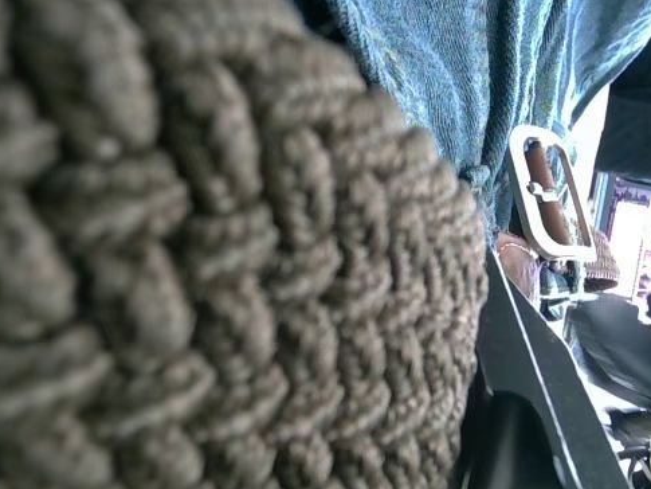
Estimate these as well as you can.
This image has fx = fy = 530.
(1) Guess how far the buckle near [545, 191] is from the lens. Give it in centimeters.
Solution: 11.8 centimeters
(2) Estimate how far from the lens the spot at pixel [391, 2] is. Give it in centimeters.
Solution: 9.1 centimeters
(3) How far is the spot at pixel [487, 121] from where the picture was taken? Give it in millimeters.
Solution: 112 millimeters
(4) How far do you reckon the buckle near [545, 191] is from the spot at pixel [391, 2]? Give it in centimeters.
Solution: 5.7 centimeters
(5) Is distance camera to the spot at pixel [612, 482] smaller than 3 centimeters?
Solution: no
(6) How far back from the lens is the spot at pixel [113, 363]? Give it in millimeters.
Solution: 41 millimeters
